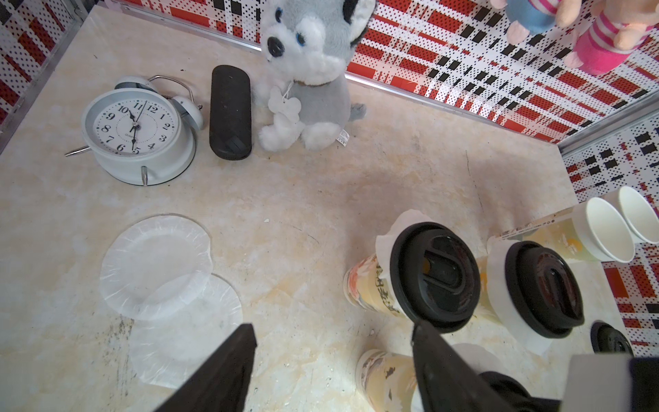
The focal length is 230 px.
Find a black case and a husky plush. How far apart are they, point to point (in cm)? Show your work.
Black case: at (230, 110), depth ≈ 35.6 cm
Husky plush: at (306, 71), depth ≈ 27.6 cm
Gap across the image ≈ 12.6 cm
Depth gap = 35.6 - 27.6 = 8.0 cm
Total distance = sqrt(gap across the image^2 + depth gap^2) = sqrt(12.6^2 + 8.0^2) = 14.9 cm
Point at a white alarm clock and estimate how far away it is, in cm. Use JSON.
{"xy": [136, 131], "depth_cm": 29.7}
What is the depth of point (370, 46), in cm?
50.7
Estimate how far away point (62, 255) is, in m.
0.269
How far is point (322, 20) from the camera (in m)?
0.241
